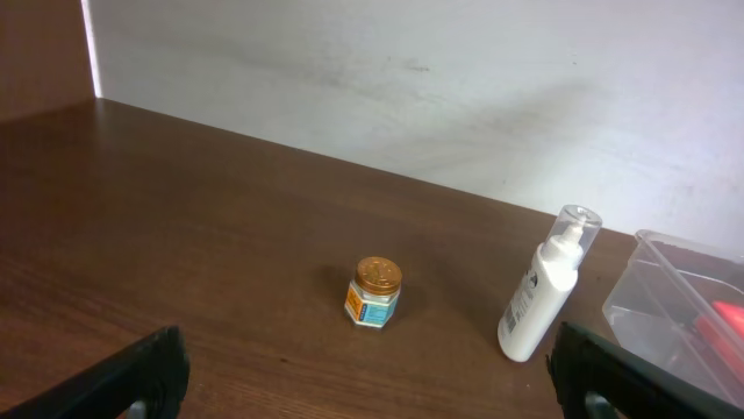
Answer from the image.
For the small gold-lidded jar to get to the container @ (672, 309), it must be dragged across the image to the right.
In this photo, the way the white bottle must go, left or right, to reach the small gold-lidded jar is left.
